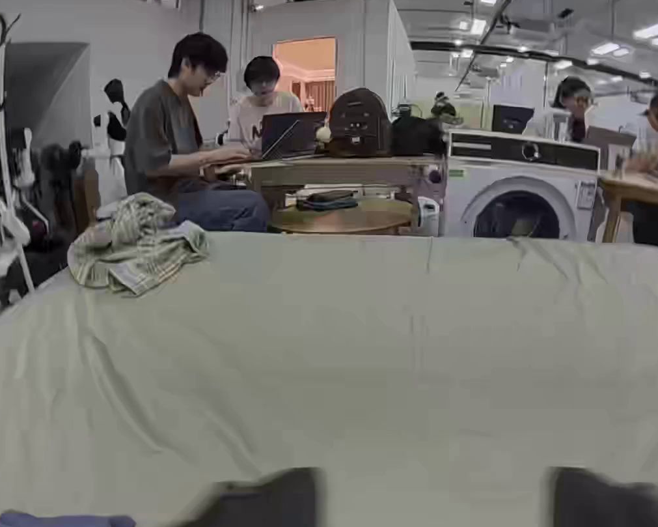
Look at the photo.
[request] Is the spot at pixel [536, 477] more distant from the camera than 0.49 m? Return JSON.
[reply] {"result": false}
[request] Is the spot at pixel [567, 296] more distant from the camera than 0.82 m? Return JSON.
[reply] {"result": false}
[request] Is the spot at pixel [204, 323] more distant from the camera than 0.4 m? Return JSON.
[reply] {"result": true}
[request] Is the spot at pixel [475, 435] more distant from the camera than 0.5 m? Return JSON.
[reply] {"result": false}
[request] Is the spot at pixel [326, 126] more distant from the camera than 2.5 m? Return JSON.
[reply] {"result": false}
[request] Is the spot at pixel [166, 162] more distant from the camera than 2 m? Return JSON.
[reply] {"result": false}
